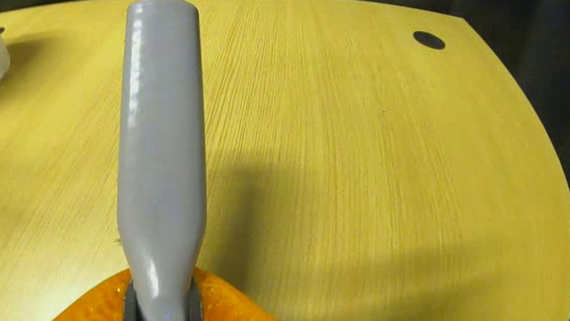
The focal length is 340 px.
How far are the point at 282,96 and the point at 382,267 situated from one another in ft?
0.558

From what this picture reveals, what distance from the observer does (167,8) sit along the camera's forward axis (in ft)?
0.383

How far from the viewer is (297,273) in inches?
7.31

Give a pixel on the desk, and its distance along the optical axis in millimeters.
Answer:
[327, 171], 234 millimeters

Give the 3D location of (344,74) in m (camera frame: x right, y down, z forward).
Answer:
(0.061, -0.090, 0.310)

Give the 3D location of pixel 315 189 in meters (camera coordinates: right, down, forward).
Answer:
(0.021, 0.022, 0.223)

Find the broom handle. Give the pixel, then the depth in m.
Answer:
(162,152), 0.106 m

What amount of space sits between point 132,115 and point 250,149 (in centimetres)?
13.5

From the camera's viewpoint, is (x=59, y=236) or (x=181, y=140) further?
(x=59, y=236)

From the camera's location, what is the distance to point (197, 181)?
0.110m

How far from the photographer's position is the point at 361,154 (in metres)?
0.249

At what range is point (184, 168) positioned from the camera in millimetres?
108

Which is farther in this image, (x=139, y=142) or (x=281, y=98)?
(x=281, y=98)

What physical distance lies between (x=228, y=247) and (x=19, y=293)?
0.451 feet

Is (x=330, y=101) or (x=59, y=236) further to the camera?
(x=330, y=101)

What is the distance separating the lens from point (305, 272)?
187mm

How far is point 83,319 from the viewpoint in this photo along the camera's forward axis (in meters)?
0.082

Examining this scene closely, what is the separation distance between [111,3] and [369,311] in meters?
0.486

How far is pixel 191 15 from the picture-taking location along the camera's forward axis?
123 mm
